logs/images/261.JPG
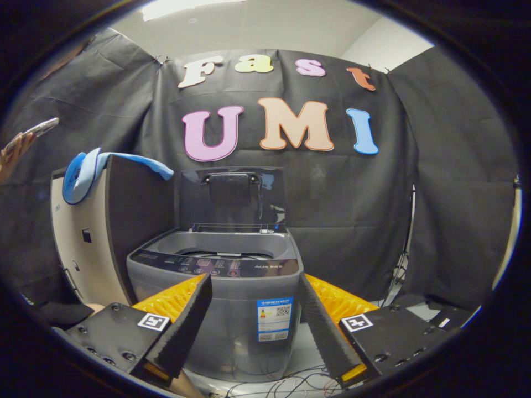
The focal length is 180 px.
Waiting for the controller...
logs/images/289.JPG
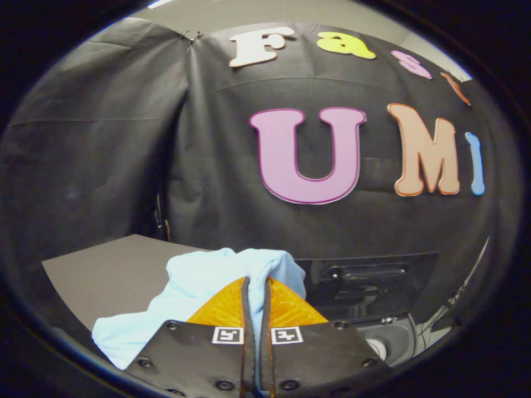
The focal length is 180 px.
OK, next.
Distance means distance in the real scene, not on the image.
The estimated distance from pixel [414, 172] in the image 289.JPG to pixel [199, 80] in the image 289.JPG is 28.8 in.
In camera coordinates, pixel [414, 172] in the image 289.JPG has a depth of 13.9 in.
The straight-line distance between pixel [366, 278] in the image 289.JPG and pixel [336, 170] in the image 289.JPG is 11.7 in.
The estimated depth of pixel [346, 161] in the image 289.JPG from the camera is 16.2 in.
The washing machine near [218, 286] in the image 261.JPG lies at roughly 9.9 in from the camera.
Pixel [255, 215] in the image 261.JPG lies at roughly 21.8 in from the camera.
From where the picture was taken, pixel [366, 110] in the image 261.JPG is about 29.5 in away.
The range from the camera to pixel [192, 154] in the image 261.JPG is 29.7 in.
